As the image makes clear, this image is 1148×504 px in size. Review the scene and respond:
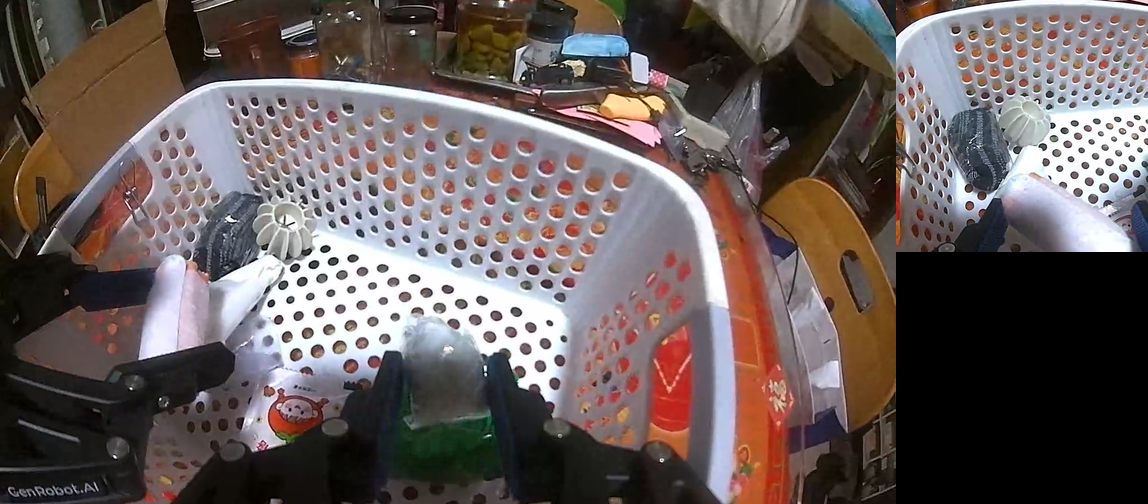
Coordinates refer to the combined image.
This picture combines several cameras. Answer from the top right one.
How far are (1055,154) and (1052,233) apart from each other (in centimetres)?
11.1

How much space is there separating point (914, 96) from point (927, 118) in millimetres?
22

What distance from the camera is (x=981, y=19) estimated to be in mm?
147

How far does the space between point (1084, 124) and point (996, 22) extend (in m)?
0.128

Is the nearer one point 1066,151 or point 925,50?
point 925,50

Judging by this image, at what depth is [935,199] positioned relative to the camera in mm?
152

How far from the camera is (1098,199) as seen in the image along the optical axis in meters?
0.178

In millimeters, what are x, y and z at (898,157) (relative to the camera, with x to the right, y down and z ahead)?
(-71, 16, 117)

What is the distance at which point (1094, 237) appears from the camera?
0.302 ft

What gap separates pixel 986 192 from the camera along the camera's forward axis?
188 mm

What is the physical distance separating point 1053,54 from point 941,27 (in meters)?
0.089

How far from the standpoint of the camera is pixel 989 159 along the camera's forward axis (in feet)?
0.556

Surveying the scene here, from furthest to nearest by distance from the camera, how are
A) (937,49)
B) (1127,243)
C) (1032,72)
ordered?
(1032,72), (937,49), (1127,243)

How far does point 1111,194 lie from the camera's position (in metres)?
0.179

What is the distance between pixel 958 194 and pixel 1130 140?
16.8 cm

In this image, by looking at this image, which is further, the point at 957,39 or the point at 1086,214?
the point at 957,39

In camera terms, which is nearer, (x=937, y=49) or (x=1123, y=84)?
(x=937, y=49)

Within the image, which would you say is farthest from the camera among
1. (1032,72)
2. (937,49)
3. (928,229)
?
(1032,72)

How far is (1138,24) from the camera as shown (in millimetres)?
155

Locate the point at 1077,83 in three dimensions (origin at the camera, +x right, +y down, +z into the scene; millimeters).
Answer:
(49, -39, 201)

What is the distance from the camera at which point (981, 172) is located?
0.167 m

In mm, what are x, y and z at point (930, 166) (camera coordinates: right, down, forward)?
(-67, 27, 156)
